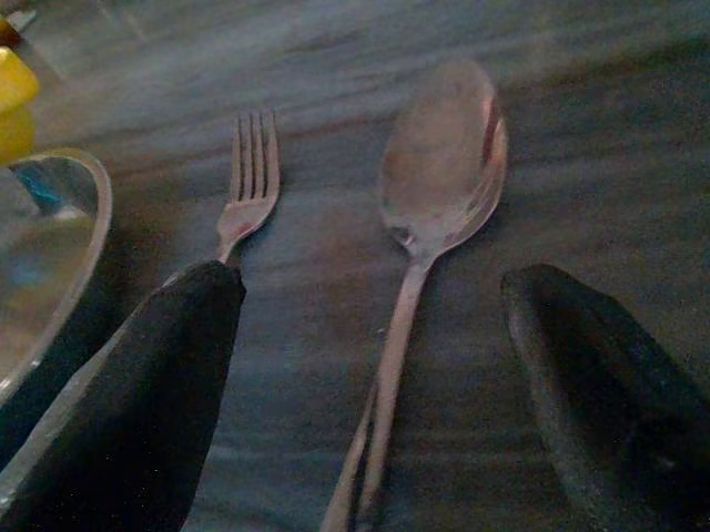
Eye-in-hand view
[request] Compare the depth of the spot at (155, 150) and the spoon located at (439, 188). Which is farther?
[a] the spoon located at (439, 188) [b] the spot at (155, 150)
[reply] [b]
[request] Is the spot at (26, 452) in excess of 3 cm from the lens?
[a] No [b] Yes
[reply] [b]
[request] Let me know the depth of the fork located at (246, 183).
[a] 17.6 cm [b] 10.1 cm
[reply] [a]
[request] Need to know if the spot at (680, 319) is further from the camera than the spot at (640, 377).
[a] No [b] Yes
[reply] [b]
